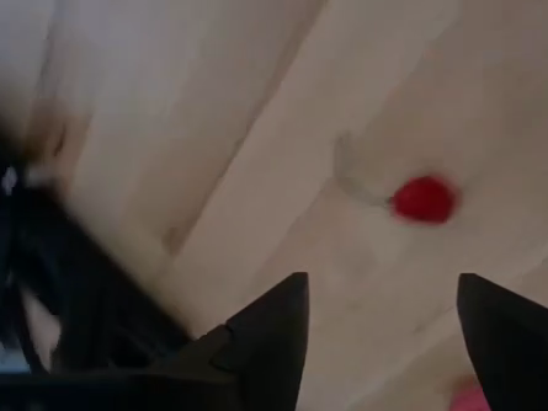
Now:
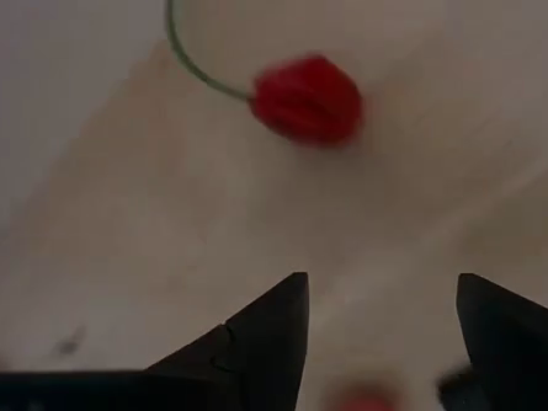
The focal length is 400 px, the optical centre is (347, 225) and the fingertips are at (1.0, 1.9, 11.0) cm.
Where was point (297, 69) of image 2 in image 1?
[412, 186]
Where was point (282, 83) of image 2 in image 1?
[404, 197]
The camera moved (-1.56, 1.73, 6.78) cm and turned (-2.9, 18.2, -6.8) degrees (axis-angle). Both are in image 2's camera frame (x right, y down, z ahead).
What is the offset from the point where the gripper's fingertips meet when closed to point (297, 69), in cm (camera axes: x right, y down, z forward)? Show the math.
In image 1: (412, 186)
Lens distortion: small
Corrected for the turn = (412, 186) rotated by (2.9, -18.2, 6.8) degrees = (290, 166)
Shift in y = 166 - 69 = 97 px
Pixels from centre = 166 - 225 = -59 px
Depth = (focal length · move down - pixels from centre · move ahead) / shift = (400 · 1.73 - (-59) · 6.78) / 97 = (692 - (-400.02)) / 97 = 1092.02 / 97 = 11.3 cm
Right of the camera = (x - centre x) · depth / focal length = (297 - 347) · 11.3 / 400 = -1.4 cm
Down from the camera = (y - centre y) · depth / focal length = (69 - 225) · 11.3 / 400 = -4.4 cm
From the fingertips = (right, down, depth) - fingertips = (-1.4, -4.4, 11.3) - (1.0, 1.9, 11.0) = (-2.4, -6.3, 0.3) cm
Between the fingers? no
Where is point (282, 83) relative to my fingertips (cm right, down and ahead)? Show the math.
In image 1: (404, 197)
Lens distortion: small
Corrected for the turn = (404, 197) rotated by (2.9, -18.2, 6.8) degrees = (280, 176)
Shift in y = 176 - 83 = 93 px
Pixels from centre = 176 - 225 = -49 px
Depth = (focal length · move down - pixels from centre · move ahead) / shift = (400 · 1.73 - (-49) · 6.78) / 93 = (692 - (-332.22)) / 93 = 1024.22 / 93 = 11.0 cm
Right of the camera = (x - centre x) · depth / focal length = (282 - 347) · 11.0 / 400 = -1.8 cm
Down from the camera = (y - centre y) · depth / focal length = (83 - 225) · 11.0 / 400 = -3.9 cm
From the fingertips = (right, down, depth) - fingertips = (-1.8, -3.9, 11.0) - (1.0, 1.9, 11.0) = (-2.8, -5.8, 0.0) cm
Between the fingers? no
